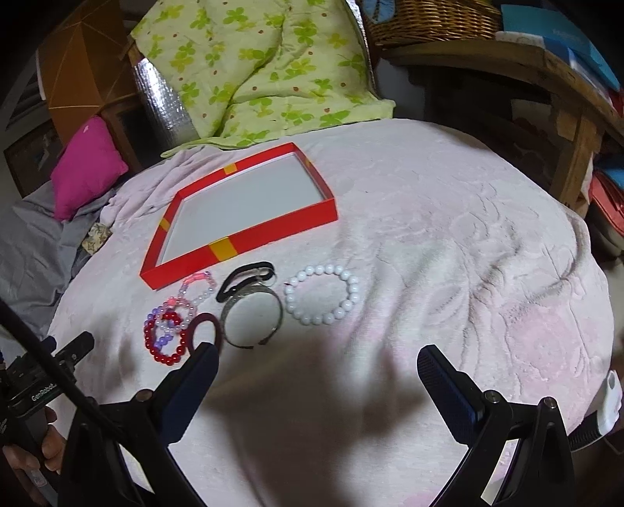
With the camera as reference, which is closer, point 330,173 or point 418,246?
point 418,246

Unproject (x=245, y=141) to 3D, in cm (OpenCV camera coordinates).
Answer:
(-21.8, -41.2, 63.7)

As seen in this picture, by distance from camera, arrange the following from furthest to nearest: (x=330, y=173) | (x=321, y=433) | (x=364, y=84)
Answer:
(x=364, y=84)
(x=330, y=173)
(x=321, y=433)

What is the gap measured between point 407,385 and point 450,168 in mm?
344

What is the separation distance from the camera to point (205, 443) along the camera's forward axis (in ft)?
0.455

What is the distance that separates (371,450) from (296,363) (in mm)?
85

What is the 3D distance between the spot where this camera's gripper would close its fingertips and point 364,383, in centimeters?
5.5

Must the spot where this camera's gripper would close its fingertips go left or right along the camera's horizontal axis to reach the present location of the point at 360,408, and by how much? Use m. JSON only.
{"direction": "right", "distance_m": 0.028}

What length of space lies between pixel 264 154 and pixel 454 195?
1.163 ft

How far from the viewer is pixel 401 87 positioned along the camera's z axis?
29.55 inches

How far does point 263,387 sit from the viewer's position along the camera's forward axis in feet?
0.536

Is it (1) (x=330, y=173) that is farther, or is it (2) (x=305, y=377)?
(1) (x=330, y=173)

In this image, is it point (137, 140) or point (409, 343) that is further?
point (137, 140)

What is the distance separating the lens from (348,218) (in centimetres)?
27.3

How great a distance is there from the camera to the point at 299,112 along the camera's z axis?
66.2 centimetres

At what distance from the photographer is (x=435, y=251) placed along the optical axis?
8.40 inches

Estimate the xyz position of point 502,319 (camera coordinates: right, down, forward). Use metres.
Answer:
(0.156, 0.037, 0.154)

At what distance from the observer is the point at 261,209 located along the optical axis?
12.55 inches

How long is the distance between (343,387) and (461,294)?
124 mm

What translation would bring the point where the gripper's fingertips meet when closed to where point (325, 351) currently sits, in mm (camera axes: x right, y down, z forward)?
(5, 21, 44)

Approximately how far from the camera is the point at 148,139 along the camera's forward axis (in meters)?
0.784

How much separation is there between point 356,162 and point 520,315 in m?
0.340

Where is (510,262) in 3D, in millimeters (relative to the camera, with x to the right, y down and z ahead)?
(193, -12, 180)

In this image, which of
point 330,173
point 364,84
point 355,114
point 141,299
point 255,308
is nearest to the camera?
point 255,308

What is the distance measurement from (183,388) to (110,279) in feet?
1.441

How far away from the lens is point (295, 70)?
25.01 inches

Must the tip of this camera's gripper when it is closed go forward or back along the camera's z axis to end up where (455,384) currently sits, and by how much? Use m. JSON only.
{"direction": "back", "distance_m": 0.058}
